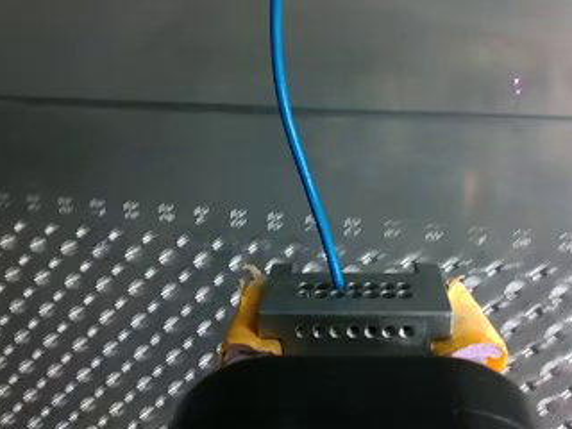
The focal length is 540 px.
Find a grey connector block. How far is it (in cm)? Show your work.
Pixel: (354, 299)
Edge pixels: (258, 309), (449, 309)
Apparent span = 449 - 258 = 191 px
True span ~ 4.2 cm
Distance = focal length * true span / apparent span = 540 * 4.2 / 191 = 11.9 cm
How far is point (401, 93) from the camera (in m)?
0.243
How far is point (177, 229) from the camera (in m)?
0.285
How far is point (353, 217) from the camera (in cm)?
26.3
